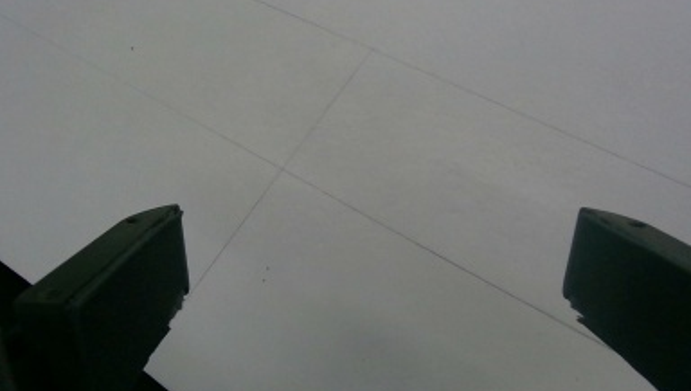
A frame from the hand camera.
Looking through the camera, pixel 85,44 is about 23.8 centimeters away.
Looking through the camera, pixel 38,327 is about 5.6 centimeters away.
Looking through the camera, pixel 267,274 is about 17.9 centimeters away.
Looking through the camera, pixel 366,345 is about 16.6 centimeters away.
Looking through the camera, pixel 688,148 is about 20.3 centimeters away.
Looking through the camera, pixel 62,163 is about 20.4 centimeters away.
